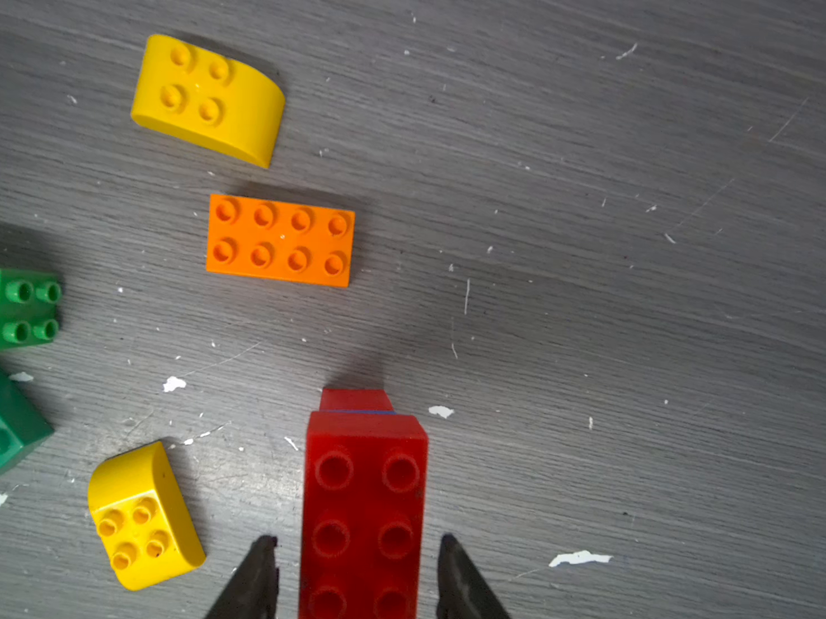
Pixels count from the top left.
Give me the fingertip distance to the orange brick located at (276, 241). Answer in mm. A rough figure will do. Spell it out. one hundred eighteen millimetres
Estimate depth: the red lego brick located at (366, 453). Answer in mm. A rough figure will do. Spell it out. eighty-eight millimetres
